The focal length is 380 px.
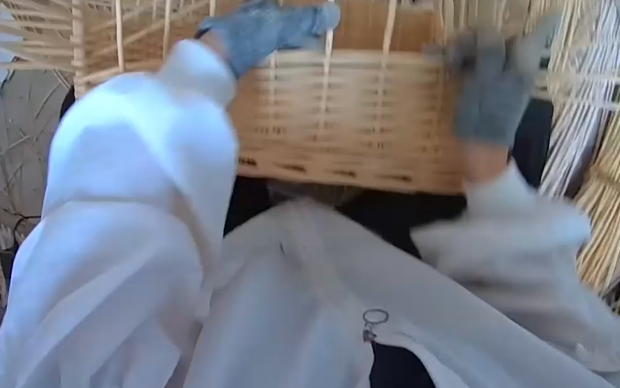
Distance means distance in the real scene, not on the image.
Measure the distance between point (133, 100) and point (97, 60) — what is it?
244mm

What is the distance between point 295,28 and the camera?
11.72 inches

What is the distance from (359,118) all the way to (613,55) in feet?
2.958

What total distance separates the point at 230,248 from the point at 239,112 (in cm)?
14.6

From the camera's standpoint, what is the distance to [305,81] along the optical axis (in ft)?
1.160

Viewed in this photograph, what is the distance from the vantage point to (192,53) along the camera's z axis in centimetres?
26.3

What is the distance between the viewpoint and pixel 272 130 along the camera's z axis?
14.97 inches

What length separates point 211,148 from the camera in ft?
0.893

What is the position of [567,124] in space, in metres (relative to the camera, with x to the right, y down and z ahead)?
(0.625, -0.149, 0.768)

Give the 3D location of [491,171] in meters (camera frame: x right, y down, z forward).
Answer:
(0.148, -0.015, 0.289)

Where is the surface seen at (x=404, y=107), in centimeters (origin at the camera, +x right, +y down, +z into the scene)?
(9.2, -8.3, 35.8)

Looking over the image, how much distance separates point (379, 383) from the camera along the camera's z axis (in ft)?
0.742

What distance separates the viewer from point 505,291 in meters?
0.322

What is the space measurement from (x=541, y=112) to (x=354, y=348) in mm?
342

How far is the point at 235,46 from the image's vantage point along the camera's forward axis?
0.273m

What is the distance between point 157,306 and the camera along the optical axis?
0.232 m
